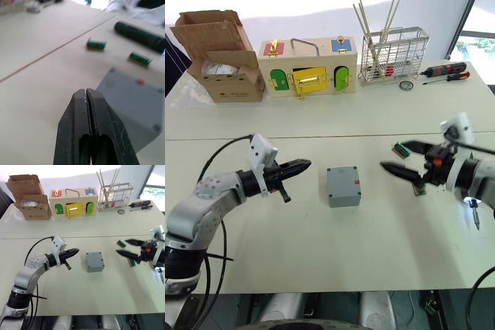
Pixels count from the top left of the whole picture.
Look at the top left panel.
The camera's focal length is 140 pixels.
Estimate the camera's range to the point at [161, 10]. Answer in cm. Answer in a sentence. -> From where the picture was taken, the point at [161, 10] is about 92.4 cm away.
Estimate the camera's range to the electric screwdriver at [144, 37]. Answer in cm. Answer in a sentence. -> From where the picture was taken, the electric screwdriver at [144, 37] is about 39.9 cm away.
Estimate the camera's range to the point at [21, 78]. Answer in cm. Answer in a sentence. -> From where the picture was taken, the point at [21, 78] is about 22.7 cm away.
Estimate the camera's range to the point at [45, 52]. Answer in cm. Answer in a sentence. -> From where the picture was taken, the point at [45, 52] is about 30.0 cm away.
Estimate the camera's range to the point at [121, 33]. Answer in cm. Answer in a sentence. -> From where the picture was taken, the point at [121, 33] is about 43.5 cm away.
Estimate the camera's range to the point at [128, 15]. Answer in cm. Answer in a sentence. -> From where the picture was taken, the point at [128, 15] is about 95.9 cm away.
